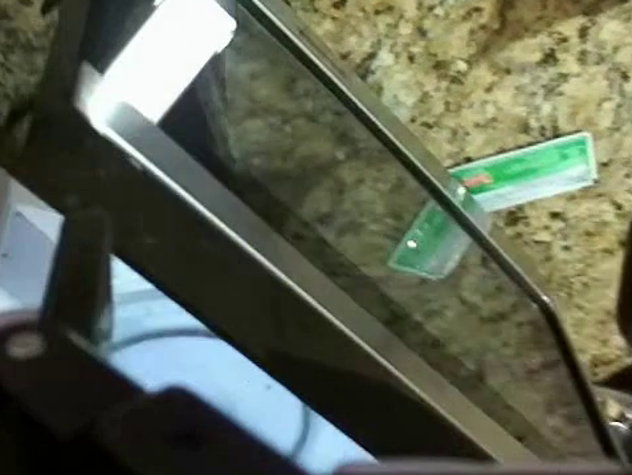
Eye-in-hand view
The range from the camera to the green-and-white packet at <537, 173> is 65.7 cm.
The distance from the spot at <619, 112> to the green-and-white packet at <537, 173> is 6.3 cm.
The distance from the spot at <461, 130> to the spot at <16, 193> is 28.2 cm.
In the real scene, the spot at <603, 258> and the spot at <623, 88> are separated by 13.7 cm, point to point.
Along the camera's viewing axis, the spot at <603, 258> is 71.1 cm out.
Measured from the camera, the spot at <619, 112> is 63.6 cm away.
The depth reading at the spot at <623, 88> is 62.5 cm.
